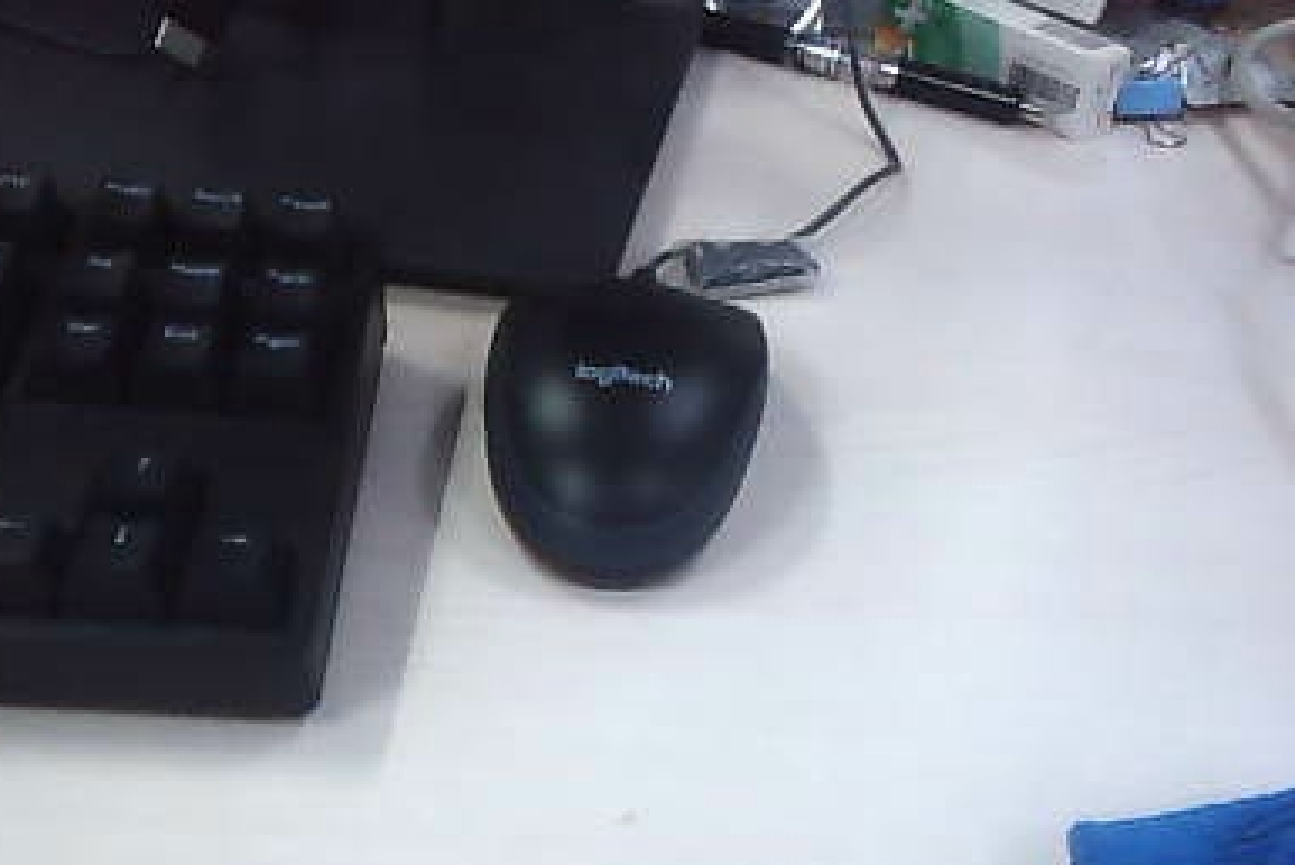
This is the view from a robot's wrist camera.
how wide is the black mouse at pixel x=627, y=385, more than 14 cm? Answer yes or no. no
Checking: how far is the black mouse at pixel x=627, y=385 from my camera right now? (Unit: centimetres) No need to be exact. 31 cm
